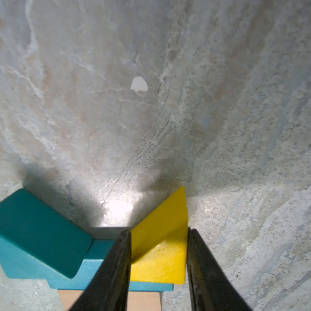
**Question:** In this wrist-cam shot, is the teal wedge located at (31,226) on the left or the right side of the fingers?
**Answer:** Left

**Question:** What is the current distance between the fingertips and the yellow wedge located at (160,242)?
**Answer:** Approximately 1.5 centimeters

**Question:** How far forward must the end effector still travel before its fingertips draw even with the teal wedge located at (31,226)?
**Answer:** Approximately 0.7 centimeters

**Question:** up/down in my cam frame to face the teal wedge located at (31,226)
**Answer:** Up

